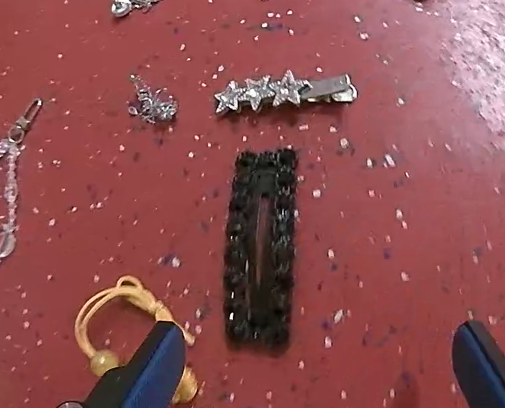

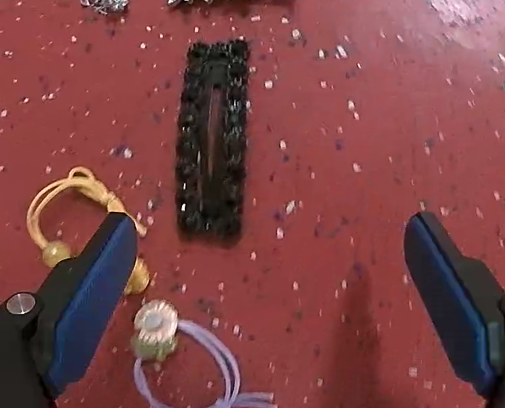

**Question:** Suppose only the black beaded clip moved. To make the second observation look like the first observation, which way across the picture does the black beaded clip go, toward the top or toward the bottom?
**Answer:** Toward the bottom

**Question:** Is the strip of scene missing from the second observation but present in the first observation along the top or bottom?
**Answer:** Top

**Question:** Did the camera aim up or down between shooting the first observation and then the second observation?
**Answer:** Down

